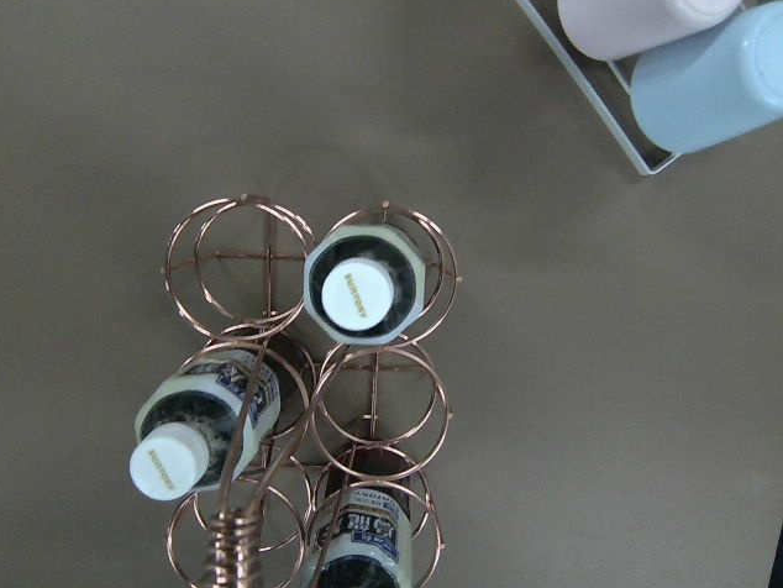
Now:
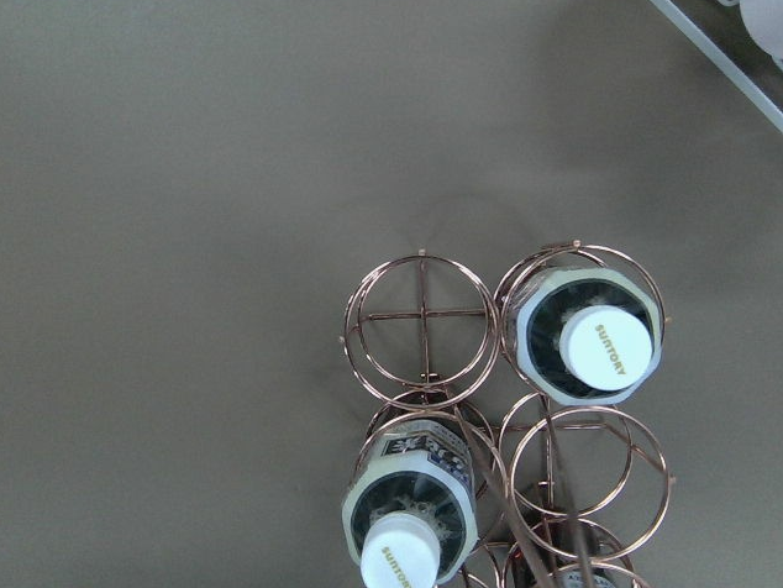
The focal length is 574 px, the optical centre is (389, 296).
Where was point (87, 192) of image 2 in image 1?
out of view
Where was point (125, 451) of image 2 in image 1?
out of view
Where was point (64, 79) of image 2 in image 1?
out of view
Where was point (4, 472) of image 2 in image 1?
out of view
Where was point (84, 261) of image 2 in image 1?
out of view
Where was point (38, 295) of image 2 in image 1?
out of view
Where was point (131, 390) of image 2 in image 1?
out of view
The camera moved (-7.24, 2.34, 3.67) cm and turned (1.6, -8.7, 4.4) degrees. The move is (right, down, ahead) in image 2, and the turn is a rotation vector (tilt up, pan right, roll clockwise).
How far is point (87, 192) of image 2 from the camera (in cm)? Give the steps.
Same point in image 1: out of view, so can't triangulate
Estimated depth ≈ 45.2 cm
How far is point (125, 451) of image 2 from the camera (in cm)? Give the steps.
Same point in image 1: out of view, so can't triangulate
Estimated depth ≈ 46.7 cm
